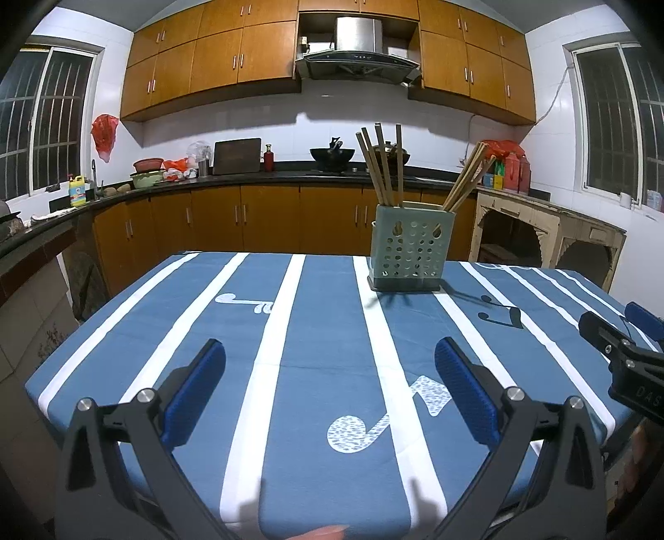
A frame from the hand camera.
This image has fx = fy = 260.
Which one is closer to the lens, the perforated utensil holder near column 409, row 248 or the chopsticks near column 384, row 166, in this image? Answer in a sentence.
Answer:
Measured from the camera, the closer of the perforated utensil holder near column 409, row 248 and the chopsticks near column 384, row 166 is the chopsticks.
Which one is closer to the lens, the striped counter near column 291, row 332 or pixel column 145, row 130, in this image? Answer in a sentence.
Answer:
Measured from the camera, the closer of the striped counter near column 291, row 332 and pixel column 145, row 130 is the striped counter near column 291, row 332.
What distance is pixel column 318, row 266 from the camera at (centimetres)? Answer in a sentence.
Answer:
The depth of pixel column 318, row 266 is 51.8 centimetres.
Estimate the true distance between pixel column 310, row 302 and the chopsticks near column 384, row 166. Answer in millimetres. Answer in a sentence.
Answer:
The distance of pixel column 310, row 302 from the chopsticks near column 384, row 166 is about 226 millimetres.
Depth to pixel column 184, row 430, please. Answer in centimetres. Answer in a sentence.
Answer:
Pixel column 184, row 430 appears at a camera distance of 6.4 centimetres.
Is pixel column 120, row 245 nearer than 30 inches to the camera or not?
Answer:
no
